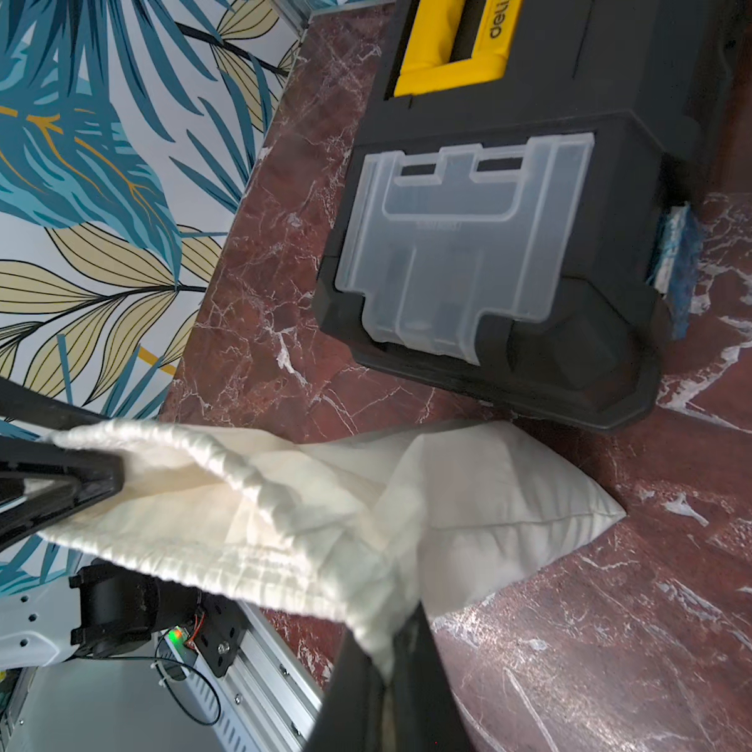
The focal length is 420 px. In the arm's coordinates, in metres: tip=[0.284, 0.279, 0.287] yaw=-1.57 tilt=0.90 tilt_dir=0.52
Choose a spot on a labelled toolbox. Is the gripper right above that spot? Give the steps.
Labelled toolbox: pixel (534, 145)
Where the gripper would land: (387, 610)
Error right in the picture: about 0.028 m
Error up in the picture: about 0.174 m
Picture right, in the arm's axes = (cos(yaw), sin(yaw)) = (cos(-1.57), sin(-1.57)) = (0.001, -1.000)
Picture up, in the arm's axes = (-sin(yaw), cos(yaw)) = (1.000, 0.001)
Move = error right * picture right + error up * picture up = 0.028 * (0.001, -1.000) + 0.174 * (1.000, 0.001) = (0.174, -0.028) m
New position = tip + move = (0.284, 0.279) + (0.174, -0.028) = (0.458, 0.251) m
Length of the move = sqrt(0.174^2 + (-0.028)^2) = 0.176 m
Lined up (within 0.02 m)? 0.176 >= 0.02, so no
